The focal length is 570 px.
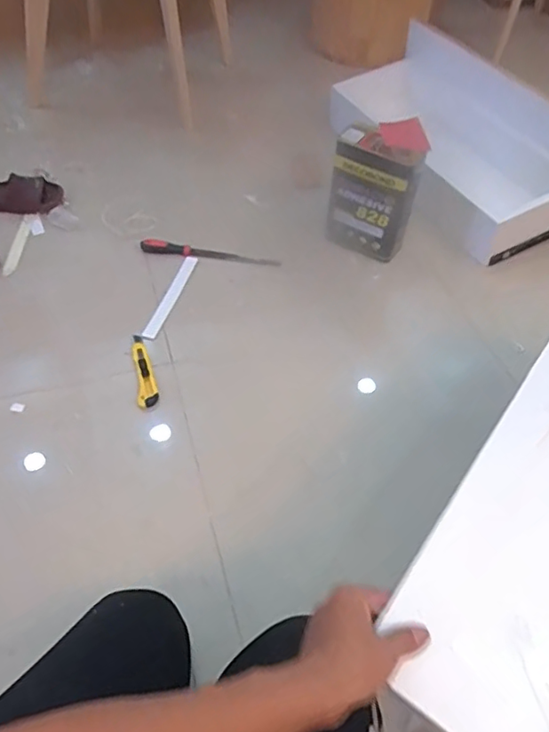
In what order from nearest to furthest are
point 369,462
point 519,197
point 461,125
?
point 369,462
point 519,197
point 461,125

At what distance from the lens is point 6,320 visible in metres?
1.07

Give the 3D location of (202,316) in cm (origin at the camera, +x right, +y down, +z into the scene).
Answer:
(-13.6, -9.4, 107.6)

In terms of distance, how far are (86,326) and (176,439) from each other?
0.31m

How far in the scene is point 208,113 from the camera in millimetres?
1493

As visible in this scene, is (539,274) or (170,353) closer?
(170,353)

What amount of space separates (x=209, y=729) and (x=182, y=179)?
127.2 cm

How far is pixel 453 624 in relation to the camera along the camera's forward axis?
50.4cm

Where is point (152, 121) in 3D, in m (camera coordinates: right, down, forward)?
(-0.315, -0.631, 1.457)

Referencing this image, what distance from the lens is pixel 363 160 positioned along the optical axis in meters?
1.07

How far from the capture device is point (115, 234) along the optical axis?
3.985 ft

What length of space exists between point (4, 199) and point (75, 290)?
0.944 ft

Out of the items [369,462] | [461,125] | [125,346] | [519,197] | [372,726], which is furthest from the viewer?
[461,125]

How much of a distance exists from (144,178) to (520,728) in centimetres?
127.9

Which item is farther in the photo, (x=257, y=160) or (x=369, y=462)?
(x=257, y=160)

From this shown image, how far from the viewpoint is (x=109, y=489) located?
0.90 metres

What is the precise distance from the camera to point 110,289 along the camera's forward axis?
112.8cm

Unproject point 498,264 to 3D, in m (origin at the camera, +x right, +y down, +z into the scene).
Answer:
(0.474, -0.215, 1.194)

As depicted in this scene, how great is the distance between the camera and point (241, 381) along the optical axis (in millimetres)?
988

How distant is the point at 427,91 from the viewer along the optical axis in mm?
1443

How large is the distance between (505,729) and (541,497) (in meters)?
0.22

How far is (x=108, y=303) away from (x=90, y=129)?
57.0 cm

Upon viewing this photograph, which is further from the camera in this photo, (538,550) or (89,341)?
(89,341)
